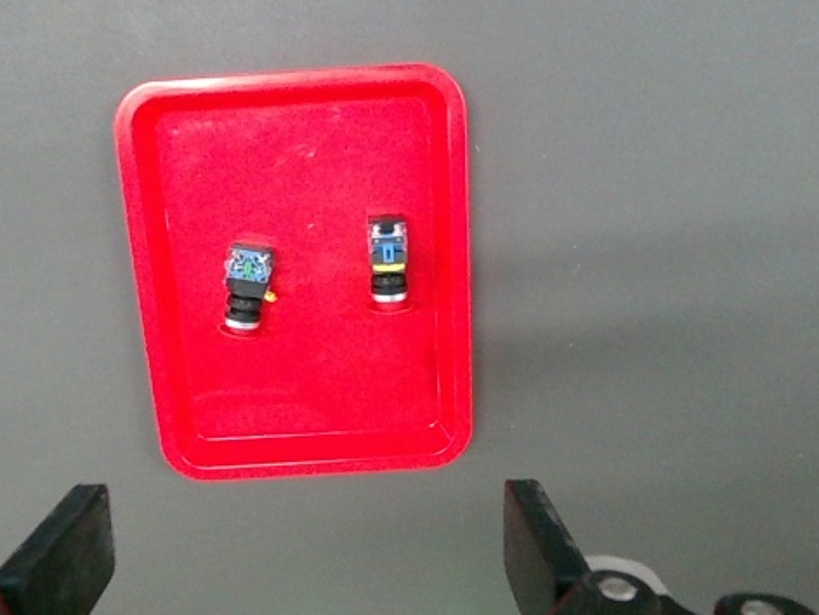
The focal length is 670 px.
[request] how wide would u say the red tray is
Reply in plain English.
[reply] It measures about 265 mm.
[request] camera to the red tray distance pls
Reply in plain English.
[reply] Close to 534 mm.
